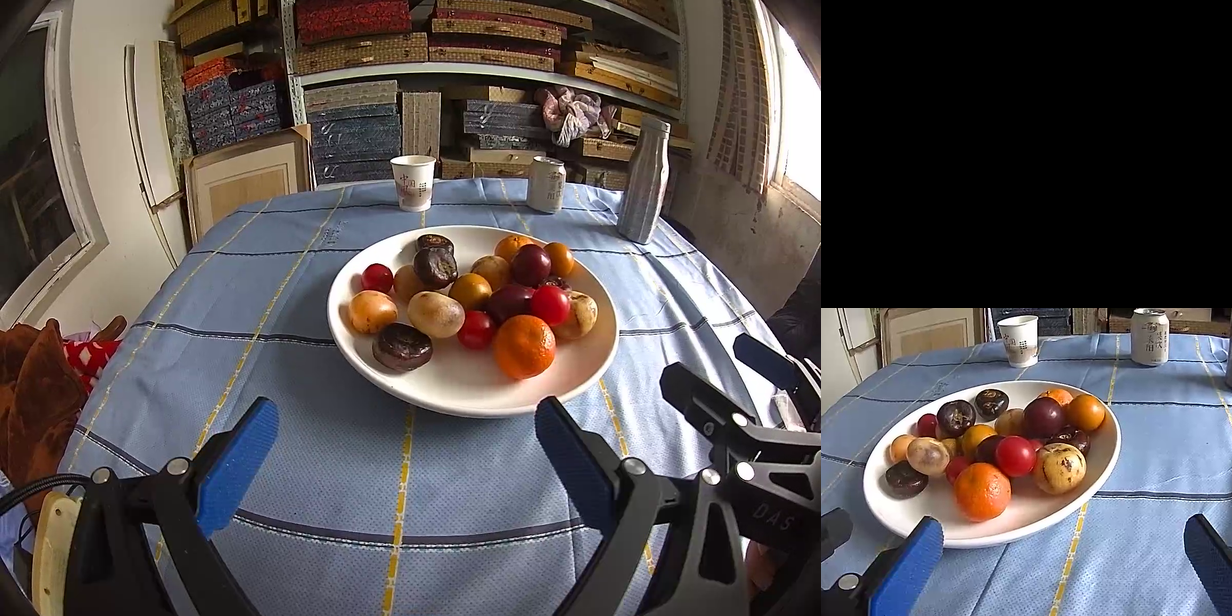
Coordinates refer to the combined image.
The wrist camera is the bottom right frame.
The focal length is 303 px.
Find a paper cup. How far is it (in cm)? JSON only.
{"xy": [1017, 341], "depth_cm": 49.7}
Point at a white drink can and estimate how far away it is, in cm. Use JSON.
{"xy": [1149, 336], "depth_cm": 45.0}
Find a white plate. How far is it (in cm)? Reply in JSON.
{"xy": [907, 511], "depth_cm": 23.5}
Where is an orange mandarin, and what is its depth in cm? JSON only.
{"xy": [982, 491], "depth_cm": 21.1}
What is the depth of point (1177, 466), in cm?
27.4
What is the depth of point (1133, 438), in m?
0.320
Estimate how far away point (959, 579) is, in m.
0.193
